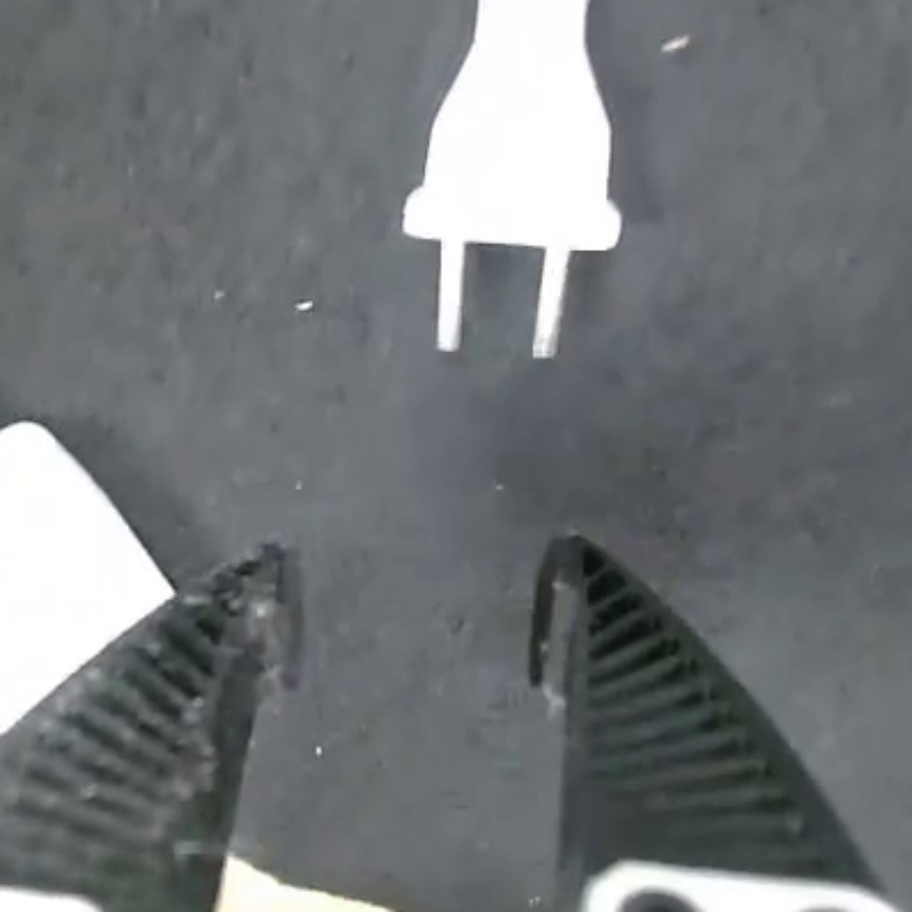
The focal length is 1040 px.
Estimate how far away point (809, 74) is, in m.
0.121
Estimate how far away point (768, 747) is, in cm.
9.5
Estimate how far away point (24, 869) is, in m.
0.083
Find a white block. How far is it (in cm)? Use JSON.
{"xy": [8, 568], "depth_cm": 14.7}
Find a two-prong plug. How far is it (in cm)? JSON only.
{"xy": [522, 132], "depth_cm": 12.1}
